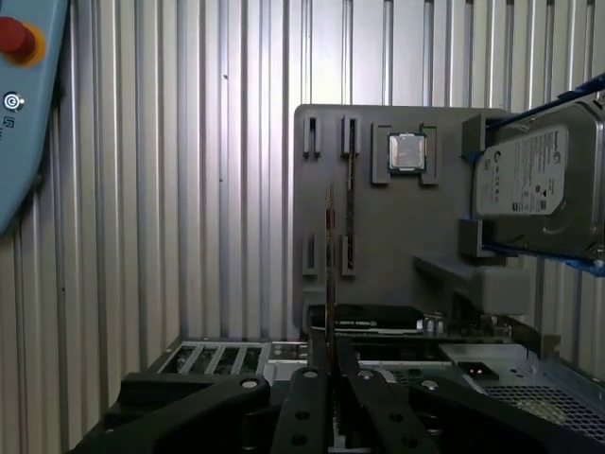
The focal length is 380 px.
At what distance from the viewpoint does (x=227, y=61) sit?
1.160 feet

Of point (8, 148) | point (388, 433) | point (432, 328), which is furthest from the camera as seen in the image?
point (8, 148)

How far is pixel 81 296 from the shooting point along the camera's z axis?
1.184 ft

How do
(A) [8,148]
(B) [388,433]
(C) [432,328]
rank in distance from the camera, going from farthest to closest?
(A) [8,148], (C) [432,328], (B) [388,433]

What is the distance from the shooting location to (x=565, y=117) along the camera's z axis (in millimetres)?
238

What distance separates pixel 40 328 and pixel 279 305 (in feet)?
0.77

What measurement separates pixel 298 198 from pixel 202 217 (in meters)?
0.09

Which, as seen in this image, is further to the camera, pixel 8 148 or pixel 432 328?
pixel 8 148

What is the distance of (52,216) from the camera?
356 millimetres

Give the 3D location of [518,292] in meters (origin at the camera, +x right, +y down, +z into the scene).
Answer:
(0.131, 0.037, 0.225)

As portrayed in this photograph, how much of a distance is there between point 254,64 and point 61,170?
0.21 meters

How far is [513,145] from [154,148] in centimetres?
31.4

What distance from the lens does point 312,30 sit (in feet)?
1.16

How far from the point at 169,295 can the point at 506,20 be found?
42.2 centimetres

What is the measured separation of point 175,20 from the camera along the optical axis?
350mm

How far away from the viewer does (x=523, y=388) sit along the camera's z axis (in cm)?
30.4

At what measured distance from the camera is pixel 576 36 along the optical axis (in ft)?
1.18

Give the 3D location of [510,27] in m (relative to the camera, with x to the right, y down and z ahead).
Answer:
(0.202, -0.198, 0.359)

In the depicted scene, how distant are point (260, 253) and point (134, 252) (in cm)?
12.2

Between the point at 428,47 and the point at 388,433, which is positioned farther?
the point at 428,47

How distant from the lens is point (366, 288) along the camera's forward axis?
0.36 meters

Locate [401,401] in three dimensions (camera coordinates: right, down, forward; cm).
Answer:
(2.6, 4.5, 9.9)
